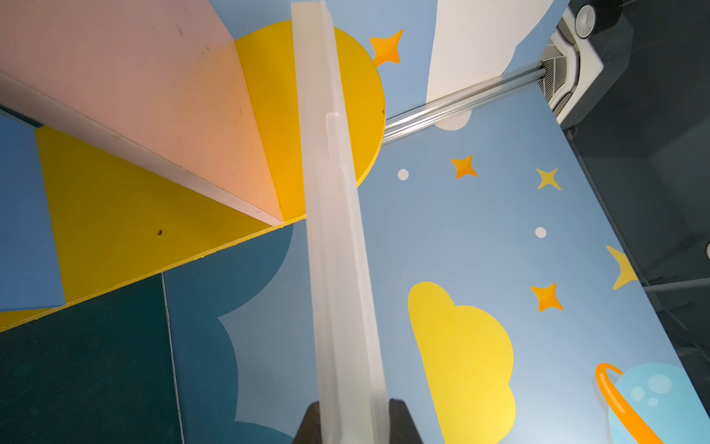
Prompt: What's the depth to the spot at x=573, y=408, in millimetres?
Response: The depth is 470mm.

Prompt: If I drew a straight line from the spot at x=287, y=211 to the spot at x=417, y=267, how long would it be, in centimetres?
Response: I get 37.9cm.

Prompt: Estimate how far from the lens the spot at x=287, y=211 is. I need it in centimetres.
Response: Somewhere near 28.5cm.

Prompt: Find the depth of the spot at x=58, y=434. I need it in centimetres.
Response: About 36.8cm from the camera.

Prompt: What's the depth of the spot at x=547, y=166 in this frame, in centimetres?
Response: Roughly 59.0cm from the viewpoint.

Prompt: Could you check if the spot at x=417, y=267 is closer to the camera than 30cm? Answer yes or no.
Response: No

